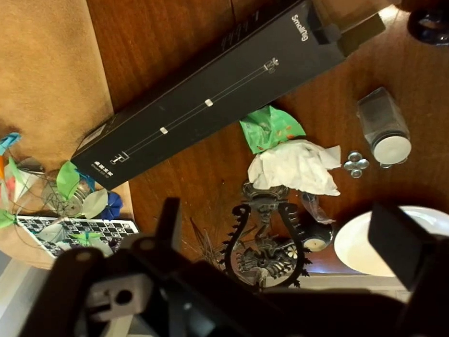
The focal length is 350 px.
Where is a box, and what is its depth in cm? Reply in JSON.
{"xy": [280, 48], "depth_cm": 39.7}
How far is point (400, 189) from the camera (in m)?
0.60
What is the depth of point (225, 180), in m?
0.66
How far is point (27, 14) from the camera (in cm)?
49.5
